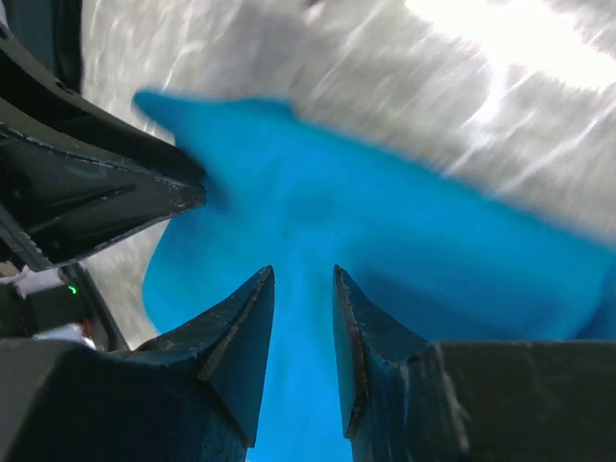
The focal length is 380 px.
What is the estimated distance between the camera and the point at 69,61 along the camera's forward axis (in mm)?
376

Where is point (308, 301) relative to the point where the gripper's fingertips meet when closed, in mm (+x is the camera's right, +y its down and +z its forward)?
(2, 17, 38)

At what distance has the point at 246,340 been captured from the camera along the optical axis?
0.092 metres

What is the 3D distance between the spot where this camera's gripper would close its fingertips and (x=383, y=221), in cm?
3.9

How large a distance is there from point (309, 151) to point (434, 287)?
0.082 m

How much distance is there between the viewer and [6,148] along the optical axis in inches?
6.10

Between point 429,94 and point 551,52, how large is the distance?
0.040m

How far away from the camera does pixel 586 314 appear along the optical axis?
10.9 cm

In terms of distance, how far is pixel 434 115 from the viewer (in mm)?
140

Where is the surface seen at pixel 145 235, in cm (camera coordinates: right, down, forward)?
(-15.8, 0.6, 35.1)

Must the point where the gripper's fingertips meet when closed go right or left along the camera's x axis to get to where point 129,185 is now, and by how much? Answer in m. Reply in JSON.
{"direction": "left", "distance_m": 0.087}

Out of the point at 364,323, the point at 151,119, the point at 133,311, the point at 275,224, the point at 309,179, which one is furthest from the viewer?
the point at 133,311

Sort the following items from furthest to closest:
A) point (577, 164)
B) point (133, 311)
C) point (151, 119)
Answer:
point (133, 311)
point (151, 119)
point (577, 164)

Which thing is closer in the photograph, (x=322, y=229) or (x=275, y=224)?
(x=322, y=229)

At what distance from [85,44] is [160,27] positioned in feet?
0.533

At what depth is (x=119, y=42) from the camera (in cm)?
31.4

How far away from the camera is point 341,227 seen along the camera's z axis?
0.168 m

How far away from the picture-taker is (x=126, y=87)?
1.052ft

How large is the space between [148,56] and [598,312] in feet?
1.030

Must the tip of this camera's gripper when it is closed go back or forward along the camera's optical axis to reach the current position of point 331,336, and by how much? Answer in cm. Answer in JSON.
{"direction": "forward", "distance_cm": 3.1}

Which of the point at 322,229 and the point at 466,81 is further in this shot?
the point at 322,229

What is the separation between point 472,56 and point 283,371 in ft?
0.563

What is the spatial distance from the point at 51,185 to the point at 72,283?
412 mm

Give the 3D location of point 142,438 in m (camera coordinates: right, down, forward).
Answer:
(-0.021, 0.026, 0.046)

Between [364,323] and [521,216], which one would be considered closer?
[364,323]

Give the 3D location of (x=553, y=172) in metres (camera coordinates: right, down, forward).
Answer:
(0.074, -0.018, 0.117)

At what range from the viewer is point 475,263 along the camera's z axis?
12.9 cm
